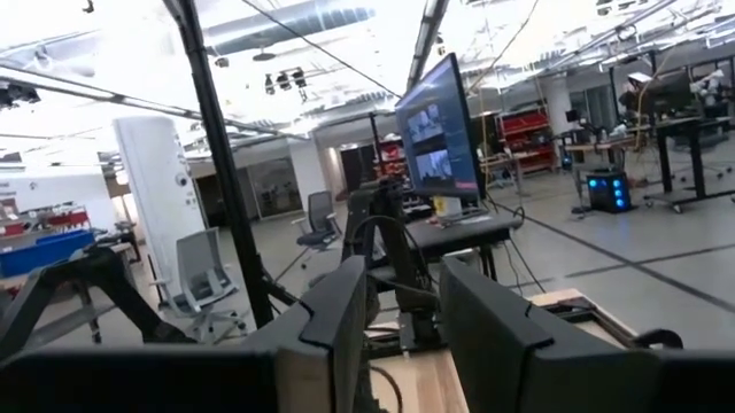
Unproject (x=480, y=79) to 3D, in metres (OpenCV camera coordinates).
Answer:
(1.498, -1.723, 4.980)

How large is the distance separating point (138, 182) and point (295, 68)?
2.375 meters

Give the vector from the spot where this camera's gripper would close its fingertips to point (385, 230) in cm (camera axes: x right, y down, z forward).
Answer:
(2.3, 2.4, 63.4)

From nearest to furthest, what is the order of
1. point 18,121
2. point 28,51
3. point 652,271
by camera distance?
1. point 652,271
2. point 28,51
3. point 18,121

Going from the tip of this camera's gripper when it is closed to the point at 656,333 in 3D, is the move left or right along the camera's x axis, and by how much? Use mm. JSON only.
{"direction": "right", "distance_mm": 502}

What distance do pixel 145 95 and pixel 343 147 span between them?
8.269ft

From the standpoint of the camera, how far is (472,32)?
436.9cm

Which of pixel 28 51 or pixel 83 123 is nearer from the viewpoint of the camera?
pixel 28 51

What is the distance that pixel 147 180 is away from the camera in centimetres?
382.2

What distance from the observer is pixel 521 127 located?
5.434 meters

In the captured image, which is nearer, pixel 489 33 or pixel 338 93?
pixel 489 33

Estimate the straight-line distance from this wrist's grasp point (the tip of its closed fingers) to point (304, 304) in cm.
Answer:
4.3

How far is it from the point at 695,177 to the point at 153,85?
5976mm

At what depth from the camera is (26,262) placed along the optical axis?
2.926 meters

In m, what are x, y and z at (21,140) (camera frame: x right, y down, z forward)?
(-4.117, -0.808, 4.400)

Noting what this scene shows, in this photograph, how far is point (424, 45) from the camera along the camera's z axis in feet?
11.268

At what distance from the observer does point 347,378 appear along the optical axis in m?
0.077

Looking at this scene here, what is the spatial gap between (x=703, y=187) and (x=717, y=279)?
2195mm

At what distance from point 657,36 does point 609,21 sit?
688 mm

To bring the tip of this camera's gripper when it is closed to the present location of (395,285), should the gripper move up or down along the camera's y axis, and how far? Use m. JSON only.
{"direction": "down", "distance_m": 0.146}

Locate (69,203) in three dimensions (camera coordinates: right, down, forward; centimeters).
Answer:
(-375.1, -6.2, 464.7)

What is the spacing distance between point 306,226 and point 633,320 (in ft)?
13.470

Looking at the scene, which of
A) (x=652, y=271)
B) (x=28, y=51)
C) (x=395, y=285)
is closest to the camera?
(x=395, y=285)

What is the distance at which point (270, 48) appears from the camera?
4096 mm

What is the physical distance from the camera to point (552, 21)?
186.91 inches

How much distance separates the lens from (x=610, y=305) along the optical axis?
2.544 meters

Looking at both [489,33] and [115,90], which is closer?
[115,90]
